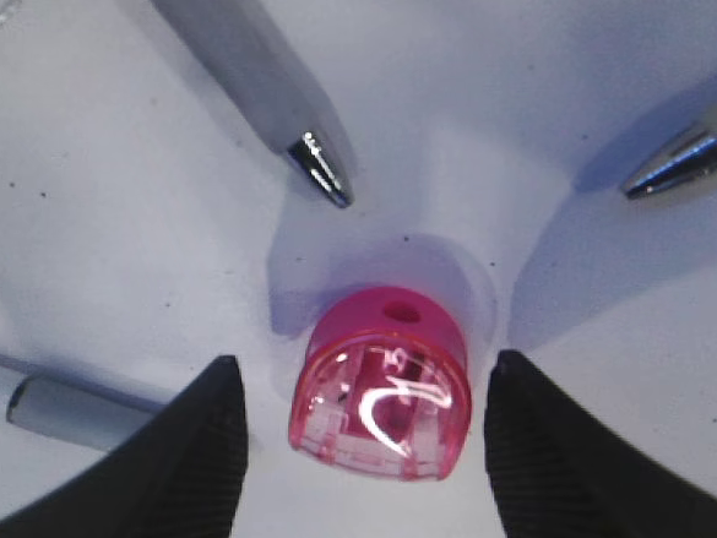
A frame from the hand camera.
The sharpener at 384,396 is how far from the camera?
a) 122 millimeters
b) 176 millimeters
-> a
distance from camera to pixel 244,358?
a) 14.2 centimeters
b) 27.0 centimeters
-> a
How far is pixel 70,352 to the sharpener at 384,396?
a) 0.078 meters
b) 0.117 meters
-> a
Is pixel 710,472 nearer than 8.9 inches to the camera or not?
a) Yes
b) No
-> a
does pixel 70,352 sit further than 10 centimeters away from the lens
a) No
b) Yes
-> b
